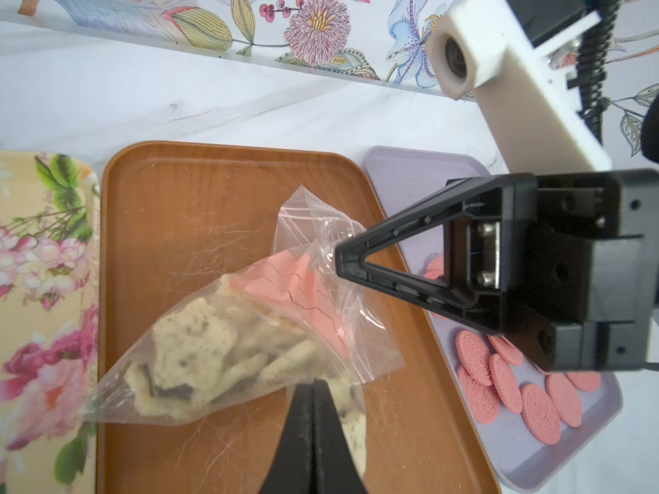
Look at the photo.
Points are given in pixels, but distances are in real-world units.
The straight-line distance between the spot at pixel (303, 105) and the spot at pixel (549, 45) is 25.4 centimetres.
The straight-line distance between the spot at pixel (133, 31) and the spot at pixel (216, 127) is 14.8 centimetres.
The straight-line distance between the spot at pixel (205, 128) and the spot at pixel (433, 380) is 27.7 centimetres.
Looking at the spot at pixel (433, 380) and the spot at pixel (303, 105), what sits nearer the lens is the spot at pixel (433, 380).
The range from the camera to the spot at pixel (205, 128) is 24.3 centimetres.
